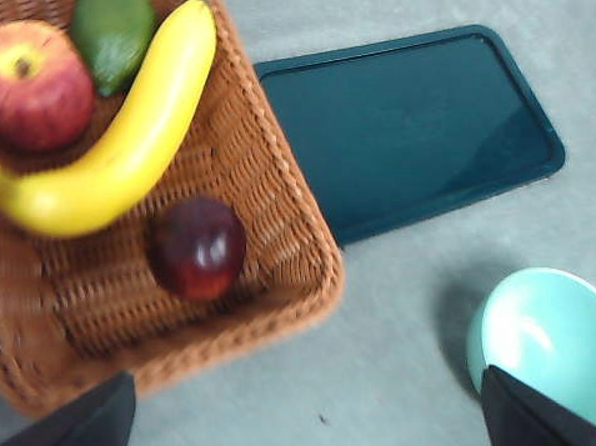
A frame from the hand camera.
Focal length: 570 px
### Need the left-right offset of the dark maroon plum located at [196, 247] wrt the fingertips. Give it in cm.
For the dark maroon plum located at [196, 247]: 6.5 centimetres to the left.

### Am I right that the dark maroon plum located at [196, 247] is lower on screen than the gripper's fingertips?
No.

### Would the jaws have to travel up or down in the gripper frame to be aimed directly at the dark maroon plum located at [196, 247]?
To aim directly at the dark maroon plum located at [196, 247], the end effector must shift, in its own frame, down.

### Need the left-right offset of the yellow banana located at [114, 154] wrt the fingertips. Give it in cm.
For the yellow banana located at [114, 154]: 11.9 centimetres to the left.

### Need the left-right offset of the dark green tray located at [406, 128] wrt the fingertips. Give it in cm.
For the dark green tray located at [406, 128]: 8.0 centimetres to the right.

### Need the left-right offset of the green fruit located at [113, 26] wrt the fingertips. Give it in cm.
For the green fruit located at [113, 26]: 12.6 centimetres to the left.

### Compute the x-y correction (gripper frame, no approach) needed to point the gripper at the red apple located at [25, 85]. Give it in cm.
In the end effector's frame, pointing the fingers straight at the red apple located at [25, 85] calls for a shift of 15.9 centimetres to the left and 4.5 centimetres up.

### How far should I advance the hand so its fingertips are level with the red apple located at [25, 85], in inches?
8.8 inches from the fingertips.

